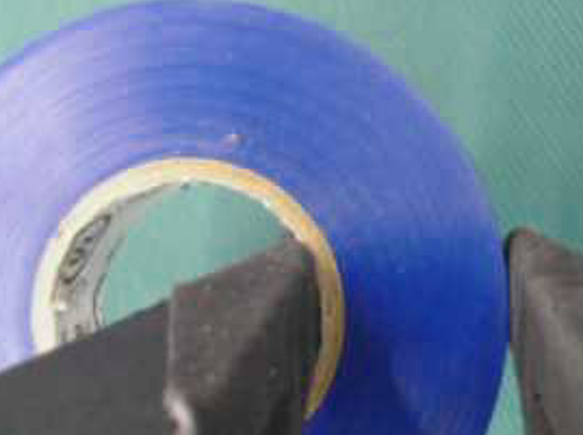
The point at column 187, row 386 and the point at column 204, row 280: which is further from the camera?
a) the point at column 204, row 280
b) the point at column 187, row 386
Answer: a
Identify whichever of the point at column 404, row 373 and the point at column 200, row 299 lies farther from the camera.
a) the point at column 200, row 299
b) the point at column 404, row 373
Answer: b
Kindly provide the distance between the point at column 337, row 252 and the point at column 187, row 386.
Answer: 2 inches
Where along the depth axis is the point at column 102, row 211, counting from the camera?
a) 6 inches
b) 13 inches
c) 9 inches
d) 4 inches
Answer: a
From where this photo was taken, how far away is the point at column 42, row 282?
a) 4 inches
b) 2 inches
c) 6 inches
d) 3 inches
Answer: c
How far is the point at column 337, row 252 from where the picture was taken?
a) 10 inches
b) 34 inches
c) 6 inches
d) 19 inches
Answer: c
